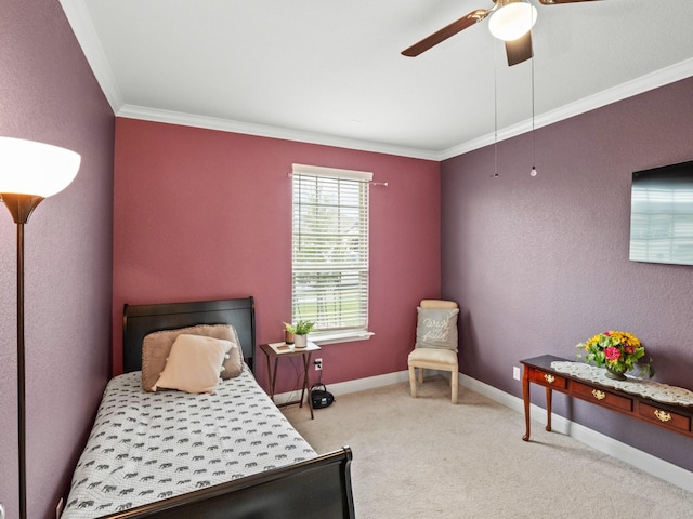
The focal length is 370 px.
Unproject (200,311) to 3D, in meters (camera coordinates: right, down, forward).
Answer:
(-1.24, 0.45, 3.16)

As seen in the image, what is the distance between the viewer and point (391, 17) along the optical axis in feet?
6.05

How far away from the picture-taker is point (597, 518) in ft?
6.83

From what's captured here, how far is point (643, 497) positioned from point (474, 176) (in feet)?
9.61

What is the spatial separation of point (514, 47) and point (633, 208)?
168cm

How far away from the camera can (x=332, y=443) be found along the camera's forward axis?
2.89 meters

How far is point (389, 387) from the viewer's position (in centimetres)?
405

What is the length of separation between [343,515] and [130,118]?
10.4 ft

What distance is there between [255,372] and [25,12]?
9.24ft

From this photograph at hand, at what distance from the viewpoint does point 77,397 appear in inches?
78.9

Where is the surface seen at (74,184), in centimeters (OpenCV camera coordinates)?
(-140, -39, 191)

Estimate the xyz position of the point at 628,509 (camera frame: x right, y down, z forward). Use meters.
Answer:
(1.64, 1.45, 2.15)

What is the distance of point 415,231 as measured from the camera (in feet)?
14.1

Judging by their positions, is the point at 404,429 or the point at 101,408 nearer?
the point at 101,408

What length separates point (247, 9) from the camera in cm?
178

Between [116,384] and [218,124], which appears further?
[218,124]

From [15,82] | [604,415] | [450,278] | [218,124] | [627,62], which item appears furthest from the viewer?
[450,278]

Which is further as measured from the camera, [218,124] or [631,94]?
[218,124]

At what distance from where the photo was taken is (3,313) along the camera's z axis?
3.91ft

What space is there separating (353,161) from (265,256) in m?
1.38

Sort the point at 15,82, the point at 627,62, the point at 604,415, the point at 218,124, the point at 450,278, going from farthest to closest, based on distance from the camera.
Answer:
1. the point at 450,278
2. the point at 218,124
3. the point at 604,415
4. the point at 627,62
5. the point at 15,82

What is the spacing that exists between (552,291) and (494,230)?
83 cm

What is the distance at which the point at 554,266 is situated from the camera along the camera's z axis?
3.15 metres
